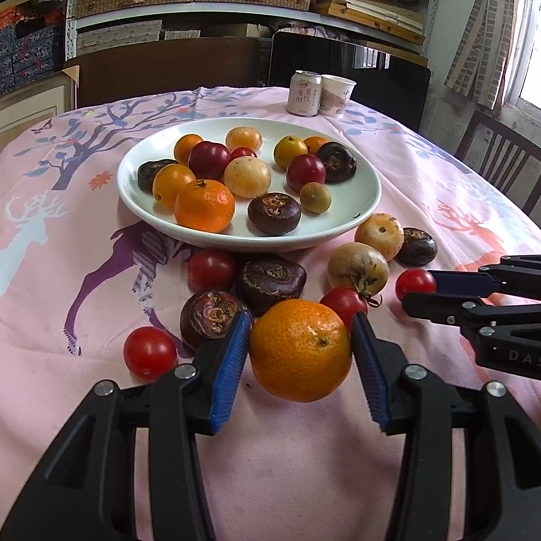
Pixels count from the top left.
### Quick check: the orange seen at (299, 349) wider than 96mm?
no

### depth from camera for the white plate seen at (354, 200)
263mm

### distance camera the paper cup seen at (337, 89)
489mm

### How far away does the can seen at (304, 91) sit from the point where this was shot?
479mm

